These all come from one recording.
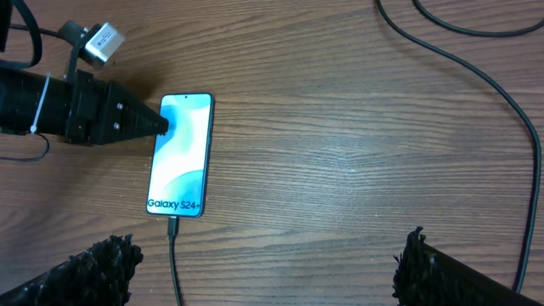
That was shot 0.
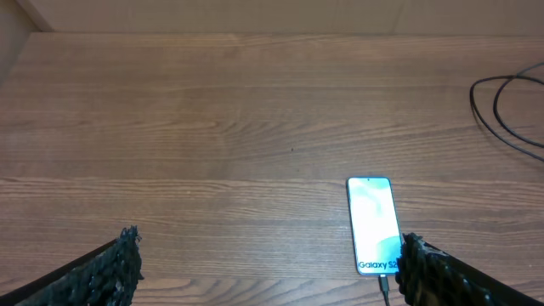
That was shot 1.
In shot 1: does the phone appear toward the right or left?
right

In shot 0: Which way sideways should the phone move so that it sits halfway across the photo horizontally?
right

